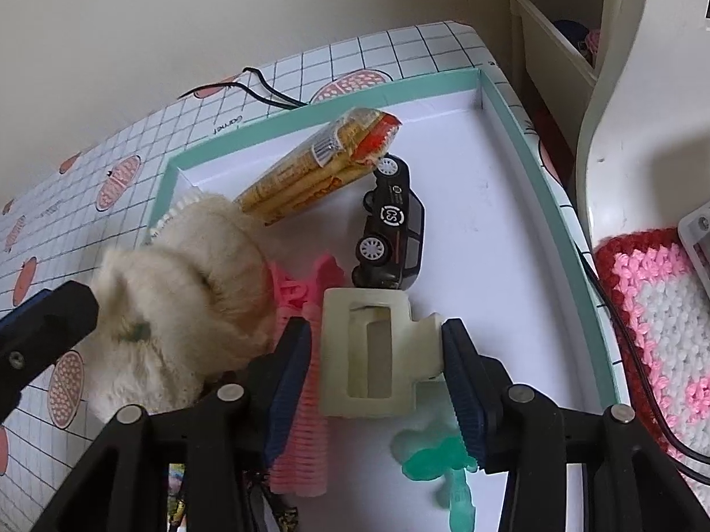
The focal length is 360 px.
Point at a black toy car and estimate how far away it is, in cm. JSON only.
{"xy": [389, 249], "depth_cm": 14.4}
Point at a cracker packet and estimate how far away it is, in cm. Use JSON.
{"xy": [351, 145], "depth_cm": 14.0}
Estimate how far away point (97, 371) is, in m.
0.114
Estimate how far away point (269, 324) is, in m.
0.147
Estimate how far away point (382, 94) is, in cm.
20.6
